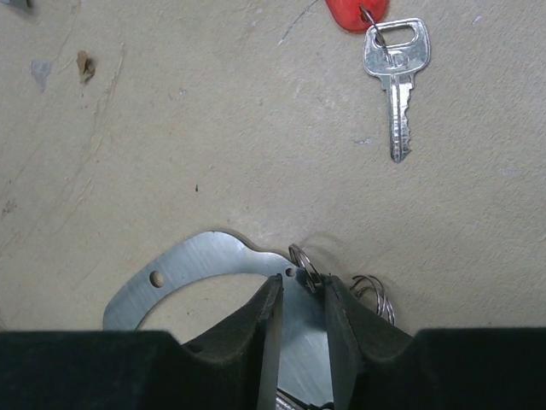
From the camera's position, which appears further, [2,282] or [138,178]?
[2,282]

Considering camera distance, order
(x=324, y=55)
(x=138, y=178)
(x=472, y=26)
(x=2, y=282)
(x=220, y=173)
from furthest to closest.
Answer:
1. (x=2, y=282)
2. (x=138, y=178)
3. (x=220, y=173)
4. (x=324, y=55)
5. (x=472, y=26)

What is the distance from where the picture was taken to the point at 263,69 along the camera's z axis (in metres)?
0.17

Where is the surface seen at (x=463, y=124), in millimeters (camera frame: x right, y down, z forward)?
(73, -31, 136)

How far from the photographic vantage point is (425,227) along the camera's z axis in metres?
0.14

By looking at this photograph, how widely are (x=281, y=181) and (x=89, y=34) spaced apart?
138 millimetres

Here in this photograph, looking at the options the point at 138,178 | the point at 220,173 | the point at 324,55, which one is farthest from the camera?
the point at 138,178

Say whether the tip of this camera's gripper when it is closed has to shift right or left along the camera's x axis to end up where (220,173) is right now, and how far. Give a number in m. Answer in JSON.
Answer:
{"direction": "left", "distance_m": 0.037}

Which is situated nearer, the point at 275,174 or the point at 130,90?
the point at 275,174

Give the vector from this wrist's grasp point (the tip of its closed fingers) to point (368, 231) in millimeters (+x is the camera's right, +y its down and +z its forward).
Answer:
(28, -27, 9)

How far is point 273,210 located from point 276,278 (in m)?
0.04

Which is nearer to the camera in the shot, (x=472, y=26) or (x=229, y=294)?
(x=472, y=26)

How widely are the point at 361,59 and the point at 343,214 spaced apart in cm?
6.5

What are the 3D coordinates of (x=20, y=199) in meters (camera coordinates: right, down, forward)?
(-0.155, -0.003, 0.243)

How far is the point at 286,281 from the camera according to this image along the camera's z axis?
0.17m

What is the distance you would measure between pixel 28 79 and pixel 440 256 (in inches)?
9.75

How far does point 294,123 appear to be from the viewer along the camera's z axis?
0.16 metres

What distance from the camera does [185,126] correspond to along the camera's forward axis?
7.41 inches

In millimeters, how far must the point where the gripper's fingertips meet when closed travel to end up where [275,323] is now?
24

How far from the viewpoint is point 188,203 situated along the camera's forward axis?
19.1 cm

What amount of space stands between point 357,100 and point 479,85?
0.05m

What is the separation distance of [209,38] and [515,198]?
5.94 inches

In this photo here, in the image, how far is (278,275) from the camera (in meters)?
0.17

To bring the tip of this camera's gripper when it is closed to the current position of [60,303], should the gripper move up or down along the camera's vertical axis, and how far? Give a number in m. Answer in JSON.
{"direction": "down", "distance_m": 0.022}

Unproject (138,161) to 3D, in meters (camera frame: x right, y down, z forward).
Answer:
(-0.070, -0.023, 0.202)

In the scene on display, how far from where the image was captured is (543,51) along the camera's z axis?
0.404 feet

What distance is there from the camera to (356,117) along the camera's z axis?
153 mm
